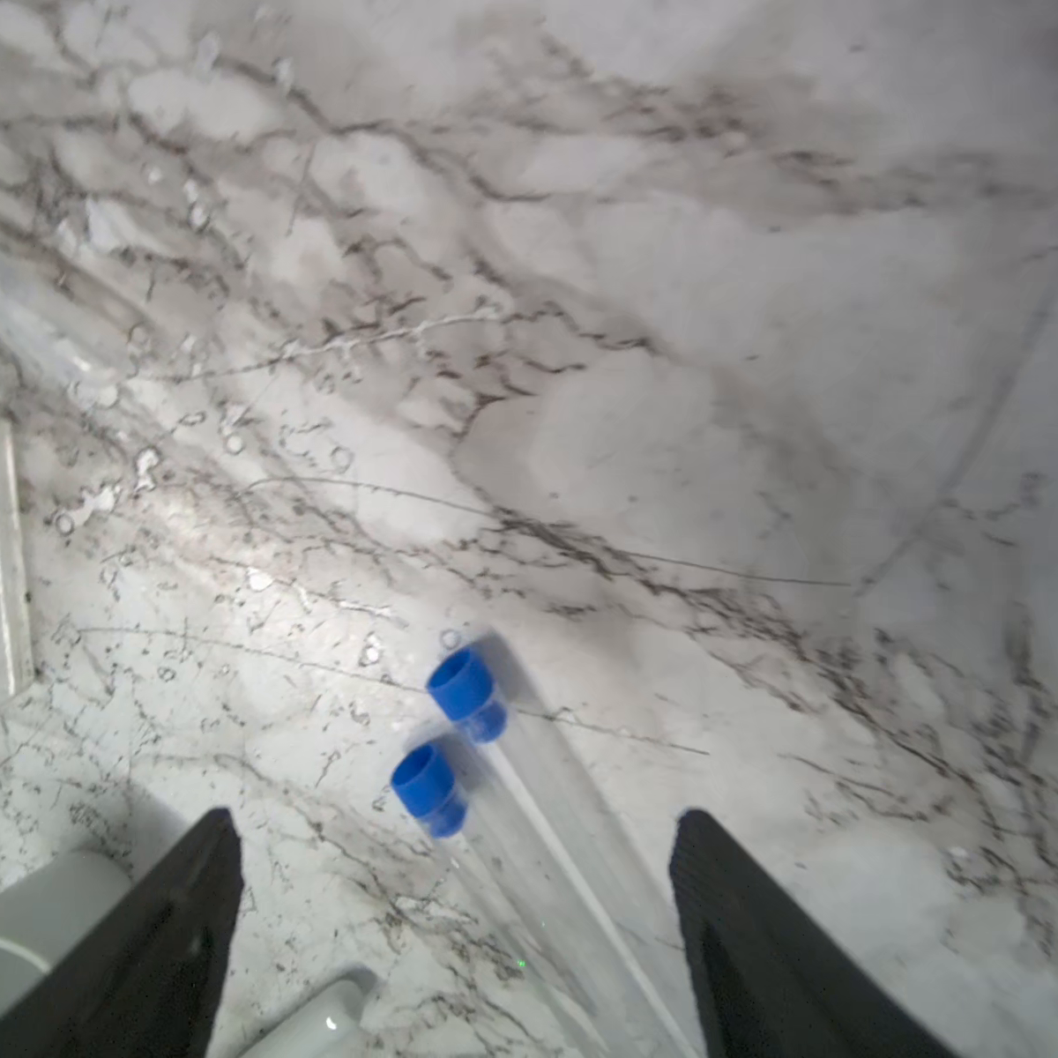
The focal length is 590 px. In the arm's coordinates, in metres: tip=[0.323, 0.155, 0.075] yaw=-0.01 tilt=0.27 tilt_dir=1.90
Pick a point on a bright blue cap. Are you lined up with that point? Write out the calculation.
Bright blue cap: at (463, 685)
Where the gripper would land: (472, 672)
Error right in the image ≈ -0.002 m
Error up in the image ≈ -0.002 m
Image right, in the arm's axes = (cos(yaw), sin(yaw)) = (cos(-0.01), sin(-0.01)) = (1.000, -0.010)
Image up, in the arm's axes = (-sin(yaw), cos(yaw)) = (0.010, 1.000)
Move = error right × image right + error up × image up = -0.002 × (1.000, -0.010) + (-0.002) × (0.010, 1.000) = (-0.002, -0.002) m
Goal = tip + move = (0.323, 0.155) + (-0.002, -0.002) = (0.321, 0.153) m
Length of the move = √((-0.002)² + (-0.002)²) = 0.003 m
Lined up (within 0.02 m)? 0.003 < 0.02, so yes
